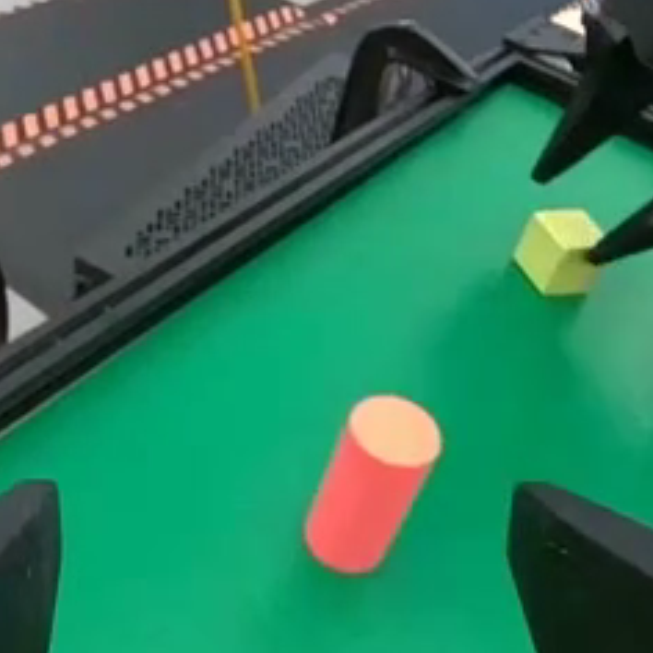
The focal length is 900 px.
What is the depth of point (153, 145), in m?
2.004
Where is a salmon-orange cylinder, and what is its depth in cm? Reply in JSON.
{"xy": [372, 485], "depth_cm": 28.3}
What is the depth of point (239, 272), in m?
0.423
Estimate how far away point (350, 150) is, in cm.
48.5
